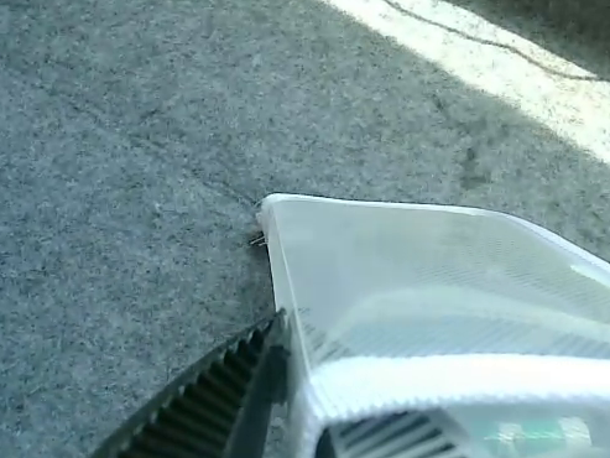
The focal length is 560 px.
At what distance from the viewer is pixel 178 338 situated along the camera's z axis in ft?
0.88

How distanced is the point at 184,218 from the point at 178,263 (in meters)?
0.02

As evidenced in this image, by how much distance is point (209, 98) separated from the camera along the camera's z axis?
0.32m

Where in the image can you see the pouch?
(449, 272)

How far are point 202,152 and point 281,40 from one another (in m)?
0.09

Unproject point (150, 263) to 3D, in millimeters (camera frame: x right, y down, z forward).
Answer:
(-77, 17, 281)

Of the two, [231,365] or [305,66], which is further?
[305,66]

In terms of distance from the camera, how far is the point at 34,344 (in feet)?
0.86

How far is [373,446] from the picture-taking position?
0.282ft

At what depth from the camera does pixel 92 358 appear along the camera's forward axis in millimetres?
262

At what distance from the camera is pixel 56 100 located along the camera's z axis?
0.31 m

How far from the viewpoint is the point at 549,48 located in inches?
13.80

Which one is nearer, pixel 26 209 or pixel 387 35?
pixel 26 209

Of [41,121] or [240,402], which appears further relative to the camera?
[41,121]

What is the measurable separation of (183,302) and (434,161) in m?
0.16

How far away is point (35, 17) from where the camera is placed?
0.34 m

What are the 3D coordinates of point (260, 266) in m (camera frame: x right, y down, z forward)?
(-0.023, 0.019, 0.283)

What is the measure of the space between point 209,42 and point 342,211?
0.14 metres
